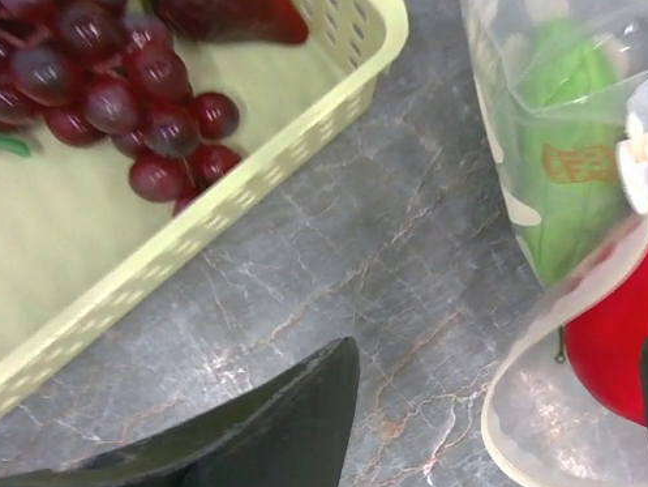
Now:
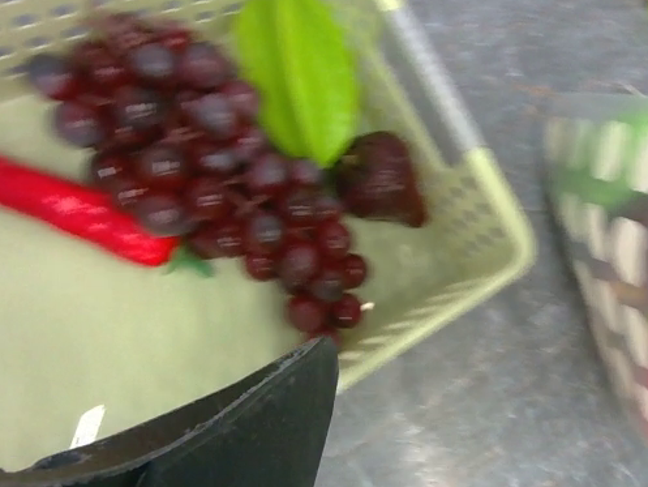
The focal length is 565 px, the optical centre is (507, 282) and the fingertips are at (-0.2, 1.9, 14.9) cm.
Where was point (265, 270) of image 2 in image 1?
[80, 130]
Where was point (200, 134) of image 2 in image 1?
out of view
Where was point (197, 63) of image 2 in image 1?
out of view
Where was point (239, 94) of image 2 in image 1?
out of view
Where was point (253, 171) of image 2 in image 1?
out of view
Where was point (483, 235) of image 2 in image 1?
[356, 23]
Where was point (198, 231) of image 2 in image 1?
out of view
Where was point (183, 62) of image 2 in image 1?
out of view
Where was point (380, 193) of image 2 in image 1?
out of view
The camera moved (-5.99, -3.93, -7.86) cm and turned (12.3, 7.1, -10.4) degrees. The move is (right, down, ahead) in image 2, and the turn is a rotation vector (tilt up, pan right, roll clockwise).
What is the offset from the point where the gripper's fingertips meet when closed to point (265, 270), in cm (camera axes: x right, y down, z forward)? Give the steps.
In image 1: (80, 130)
Lens distortion: small
Without the rotation = (80, 130) rotated by (-12.3, -7.1, 10.4) degrees = (12, 161)
Disparity in x = 12 - 265 = -253 px
Pixels from centre = 12 - 507 = -495 px
Depth = (focal length × move right - pixels from centre × move ahead) / disparity = (565 × (-5.99) - (-495) × (-7.86)) / (-253) = (-3384.35 - 3890.7) / (-253) = -7275.05 / (-253) = 28.8 cm
Right of the camera = (x - centre x) × depth / focal length = (265 - 507) × 28.8 / 565 = -12.3 cm
Down from the camera = (y - centre y) × depth / focal length = (270 - 282) × 28.8 / 565 = -0.6 cm
From the fingertips = (right, down, depth) - fingertips = (-12.3, -0.6, 28.8) - (-0.2, 1.9, 14.9) = (-12.1, -2.5, 13.9) cm
Between the fingers? no
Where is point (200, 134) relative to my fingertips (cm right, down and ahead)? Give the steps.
In image 1: out of view, so can't triangulate
Depth by eye ≈ 25.9 cm
Right of the camera = (x - centre x) × depth / focal length = (200 - 507) × 25.9 / 565 = -14.1 cm
Down from the camera = (y - centre y) × depth / focal length = (134 - 282) × 25.9 / 565 = -6.8 cm
From the fingertips = (right, down, depth) - fingertips = (-14.1, -6.8, 25.9) - (-0.2, 1.9, 14.9) = (-13.9, -8.7, 11.0) cm
Between the fingers? no
